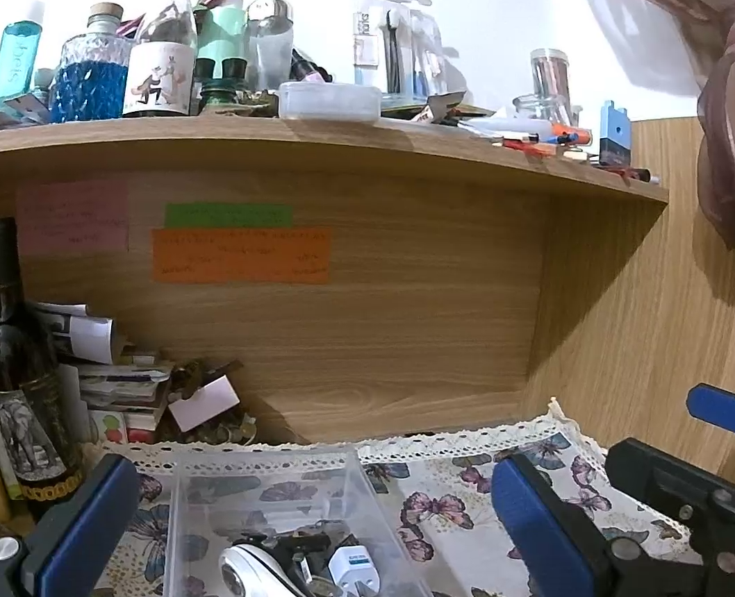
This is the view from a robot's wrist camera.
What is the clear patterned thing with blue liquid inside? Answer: It is a glass bottle with a stopper.
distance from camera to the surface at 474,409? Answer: 606 mm
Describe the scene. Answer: A wooden desk unit has a curved shelf crowded with bottles, pens and small containers, and colored notes are stuck to the panel below it. A butterfly-print cloth with a lace edge covers the desk, where a clear plastic bin holds small electronic items. A dark bottle and a stack of papers sit on the left, and blue and black gripper parts show at the bottom.
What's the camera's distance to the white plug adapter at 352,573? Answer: 262 mm
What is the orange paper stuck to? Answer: The wooden back panel below the shelf
